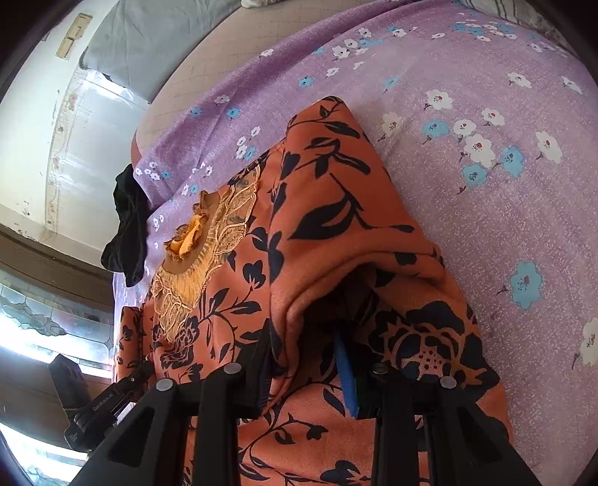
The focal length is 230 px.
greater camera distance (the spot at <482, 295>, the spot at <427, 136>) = The spot at <427, 136>.
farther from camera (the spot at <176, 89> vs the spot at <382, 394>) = The spot at <176, 89>.
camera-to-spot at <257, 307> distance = 6.2 inches.
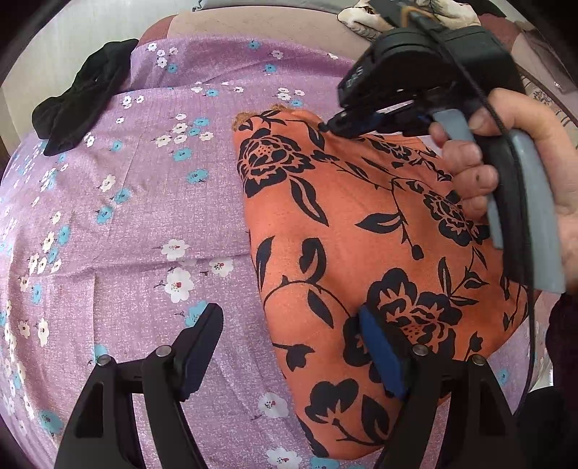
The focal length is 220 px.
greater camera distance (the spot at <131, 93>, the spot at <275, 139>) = The spot at <131, 93>.
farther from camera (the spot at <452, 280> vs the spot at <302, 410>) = The spot at <452, 280>.
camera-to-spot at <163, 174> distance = 7.8 inches.
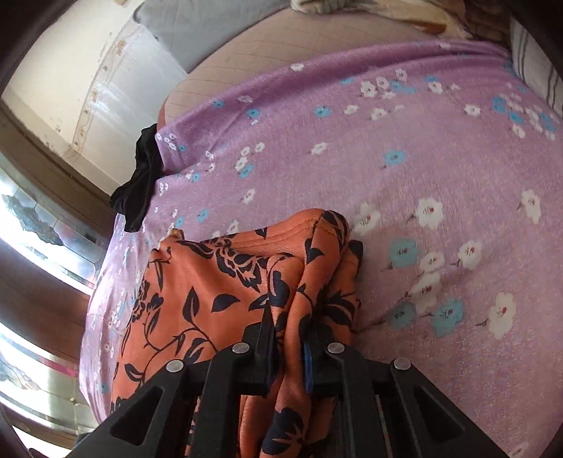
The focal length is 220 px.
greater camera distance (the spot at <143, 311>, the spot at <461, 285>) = The spot at <143, 311>.
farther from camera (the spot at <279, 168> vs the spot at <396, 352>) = The spot at <279, 168>.
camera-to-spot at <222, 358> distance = 2.7 inches.
